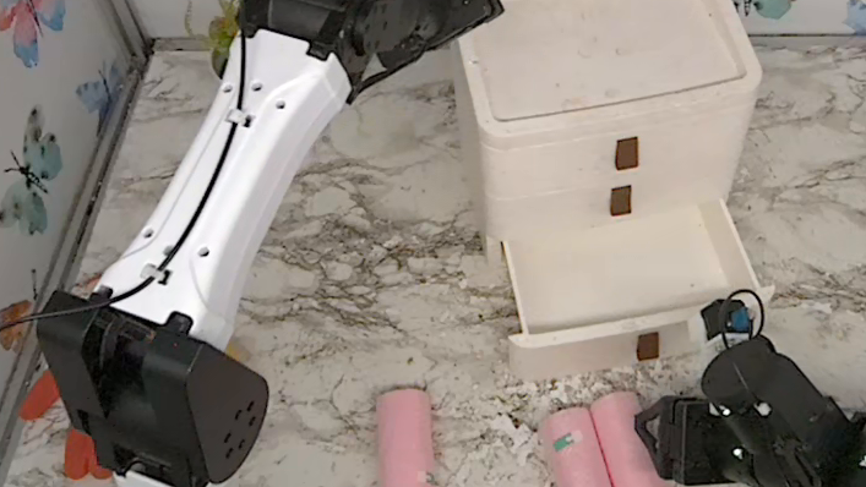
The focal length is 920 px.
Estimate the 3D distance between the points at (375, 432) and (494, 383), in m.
0.13
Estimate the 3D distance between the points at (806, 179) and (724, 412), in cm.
49.7
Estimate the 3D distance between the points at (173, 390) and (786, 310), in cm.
69.9
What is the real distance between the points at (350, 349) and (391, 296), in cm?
7.2
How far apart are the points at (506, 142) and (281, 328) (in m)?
0.35
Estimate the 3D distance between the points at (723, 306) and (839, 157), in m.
0.42
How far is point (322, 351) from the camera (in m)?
0.95
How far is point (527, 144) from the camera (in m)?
0.82
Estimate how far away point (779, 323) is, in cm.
97.8
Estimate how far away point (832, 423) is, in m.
0.65
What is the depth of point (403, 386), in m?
0.93
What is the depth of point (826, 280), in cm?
100.5
